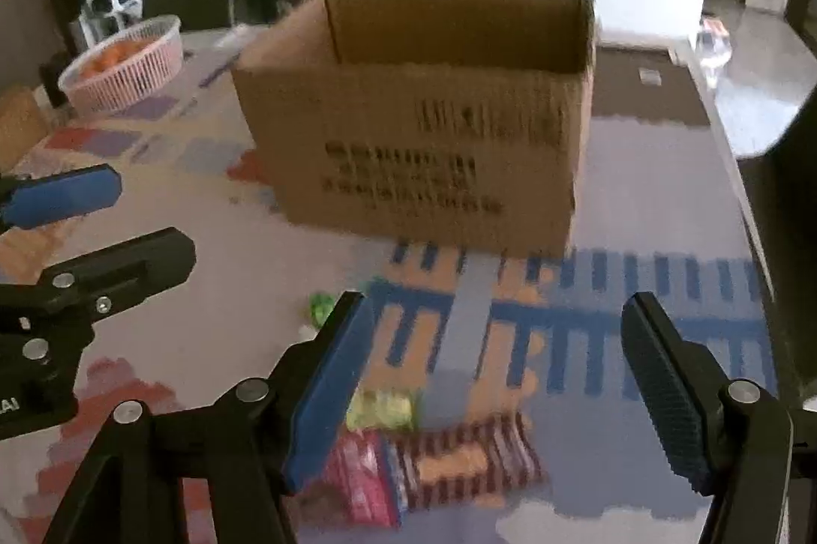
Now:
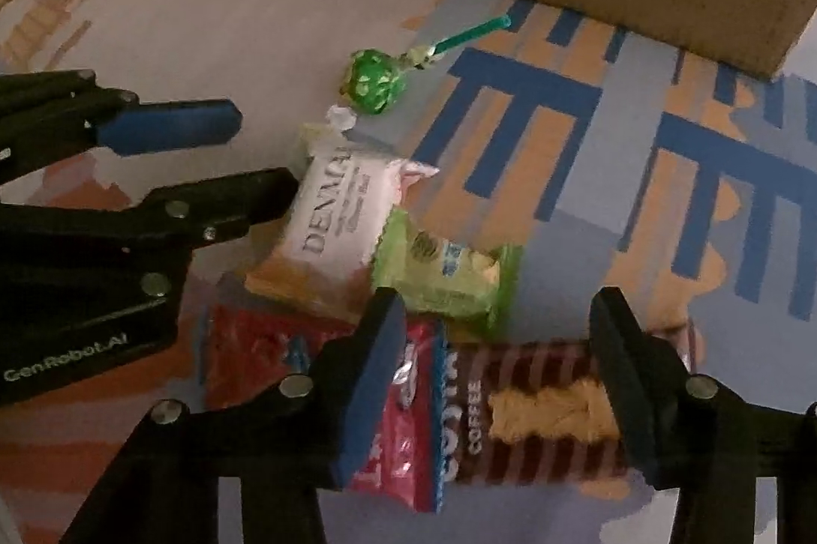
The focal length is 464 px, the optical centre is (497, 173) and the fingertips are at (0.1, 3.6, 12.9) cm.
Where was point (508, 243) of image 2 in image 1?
[413, 386]
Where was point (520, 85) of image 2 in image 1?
[407, 299]
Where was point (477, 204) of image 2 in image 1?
[393, 370]
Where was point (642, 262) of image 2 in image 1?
[488, 385]
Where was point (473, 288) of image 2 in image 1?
[398, 412]
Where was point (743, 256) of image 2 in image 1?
[549, 371]
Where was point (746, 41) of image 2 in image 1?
[538, 244]
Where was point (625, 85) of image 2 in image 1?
[469, 287]
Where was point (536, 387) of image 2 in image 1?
[439, 453]
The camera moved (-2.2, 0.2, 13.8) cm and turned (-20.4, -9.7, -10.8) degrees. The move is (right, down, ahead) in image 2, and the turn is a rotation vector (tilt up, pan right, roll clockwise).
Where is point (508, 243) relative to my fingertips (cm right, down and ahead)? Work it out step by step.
Same point in image 1: (413, 386)
Lens distortion: too large to triangulate
Estimated depth ~ 14.9 cm
Right of the camera = (x - centre x) * depth / focal length = (508 - 497) * 14.9 / 464 = 0.4 cm
Down from the camera = (y - centre y) * depth / focal length = (243 - 173) * 14.9 / 464 = 2.2 cm
Offset = (right, down, depth) - fingertips = (0.4, 2.2, 14.9) - (0.1, 3.6, 12.9) = (0.3, -1.4, 2.0) cm
If I closed now, would that point be between the fingertips? no
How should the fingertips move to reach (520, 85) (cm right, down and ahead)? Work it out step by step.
Same point in image 1: (407, 299)
Lens distortion: too large to triangulate
Estimated depth ~ 18.5 cm
Right of the camera = (x - centre x) * depth / focal length = (520 - 497) * 18.5 / 464 = 0.9 cm
Down from the camera = (y - centre y) * depth / focal length = (85 - 173) * 18.5 / 464 = -3.5 cm
Offset = (right, down, depth) - fingertips = (0.9, -3.5, 18.5) - (0.1, 3.6, 12.9) = (0.8, -7.1, 5.6) cm
If I closed now, would that point be between the fingertips? no
